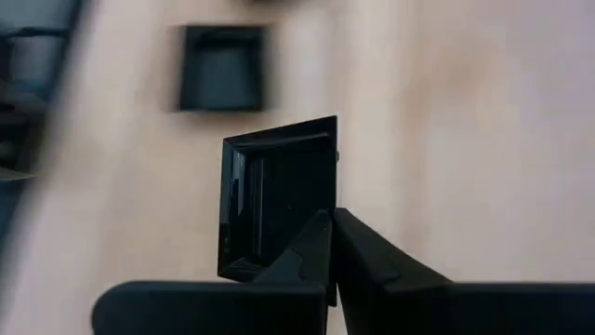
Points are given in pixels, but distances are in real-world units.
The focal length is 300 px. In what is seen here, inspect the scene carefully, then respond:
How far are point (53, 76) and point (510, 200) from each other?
0.301 m

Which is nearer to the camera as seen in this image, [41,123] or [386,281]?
[386,281]

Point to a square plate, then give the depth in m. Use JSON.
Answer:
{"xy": [278, 194], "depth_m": 0.133}

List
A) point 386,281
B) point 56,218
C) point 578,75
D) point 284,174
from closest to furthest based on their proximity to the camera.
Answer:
point 386,281
point 284,174
point 56,218
point 578,75

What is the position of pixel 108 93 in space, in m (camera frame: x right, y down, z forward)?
(-0.124, -0.049, 0.193)

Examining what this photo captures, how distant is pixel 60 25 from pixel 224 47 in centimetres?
11.8

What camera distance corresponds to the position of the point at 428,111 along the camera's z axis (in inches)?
7.69

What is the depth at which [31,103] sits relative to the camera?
0.171 m

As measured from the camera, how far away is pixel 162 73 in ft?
0.647

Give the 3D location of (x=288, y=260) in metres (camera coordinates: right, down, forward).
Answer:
(-0.002, 0.020, 0.068)

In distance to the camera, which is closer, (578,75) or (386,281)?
(386,281)

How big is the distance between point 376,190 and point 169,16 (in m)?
0.183

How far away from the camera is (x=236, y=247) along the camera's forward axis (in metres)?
0.133

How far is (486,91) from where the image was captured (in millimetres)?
200

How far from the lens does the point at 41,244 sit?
17.1 cm

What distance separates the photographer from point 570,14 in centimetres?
21.5

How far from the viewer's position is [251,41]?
0.192 metres

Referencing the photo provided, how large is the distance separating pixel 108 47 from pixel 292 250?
0.679 ft
